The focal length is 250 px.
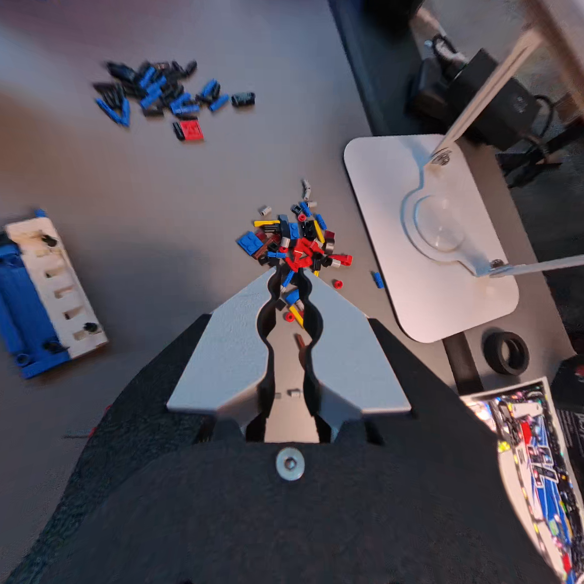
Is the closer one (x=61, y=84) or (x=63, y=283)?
(x=63, y=283)

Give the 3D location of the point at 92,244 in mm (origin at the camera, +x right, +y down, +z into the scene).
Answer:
(-150, -36, 184)

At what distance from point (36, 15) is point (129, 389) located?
0.346 metres

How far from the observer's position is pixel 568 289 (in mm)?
1416

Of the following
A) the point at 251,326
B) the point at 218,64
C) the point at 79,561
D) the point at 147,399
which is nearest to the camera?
the point at 79,561

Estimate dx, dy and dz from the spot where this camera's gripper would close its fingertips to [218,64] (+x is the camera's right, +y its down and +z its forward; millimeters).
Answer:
(-74, -215, 95)

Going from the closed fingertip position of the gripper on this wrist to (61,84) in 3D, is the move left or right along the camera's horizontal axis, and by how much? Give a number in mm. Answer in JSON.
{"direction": "left", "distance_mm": 191}

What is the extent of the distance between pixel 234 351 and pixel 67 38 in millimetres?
326

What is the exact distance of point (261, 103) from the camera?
25.0cm

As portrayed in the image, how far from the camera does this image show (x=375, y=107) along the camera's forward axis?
0.289 metres

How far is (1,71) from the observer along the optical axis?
0.635 ft

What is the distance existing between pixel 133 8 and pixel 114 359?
0.327 m

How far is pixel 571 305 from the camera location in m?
1.391

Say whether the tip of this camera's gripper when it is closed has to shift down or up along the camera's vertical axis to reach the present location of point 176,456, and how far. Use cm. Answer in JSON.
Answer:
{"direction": "down", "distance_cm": 4.8}

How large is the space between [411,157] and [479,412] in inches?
10.65

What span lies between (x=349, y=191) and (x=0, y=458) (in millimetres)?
329

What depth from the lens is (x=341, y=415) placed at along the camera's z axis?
2.70 inches

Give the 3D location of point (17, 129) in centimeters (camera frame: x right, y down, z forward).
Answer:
(-21.1, -12.5, 18.8)

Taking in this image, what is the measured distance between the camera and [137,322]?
7.13 inches

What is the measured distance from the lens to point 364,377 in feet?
0.235

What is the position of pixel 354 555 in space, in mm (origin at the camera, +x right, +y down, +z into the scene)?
(10, 42, 39)

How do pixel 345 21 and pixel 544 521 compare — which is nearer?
pixel 544 521

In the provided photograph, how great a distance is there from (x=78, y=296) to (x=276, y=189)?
179 mm

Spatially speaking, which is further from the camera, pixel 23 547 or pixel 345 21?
pixel 345 21

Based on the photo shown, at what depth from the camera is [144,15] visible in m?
0.237

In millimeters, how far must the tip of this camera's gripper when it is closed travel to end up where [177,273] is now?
101

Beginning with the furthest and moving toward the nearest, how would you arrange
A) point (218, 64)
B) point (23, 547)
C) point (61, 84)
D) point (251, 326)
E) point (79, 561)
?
point (218, 64) → point (61, 84) → point (23, 547) → point (251, 326) → point (79, 561)
